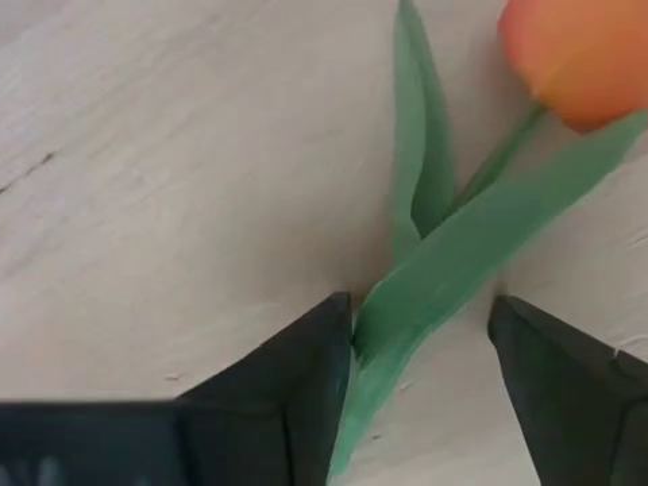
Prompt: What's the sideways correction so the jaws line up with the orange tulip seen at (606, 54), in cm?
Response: To be in line with the orange tulip seen at (606, 54), the fingertips should slide 3.0 centimeters to the right.

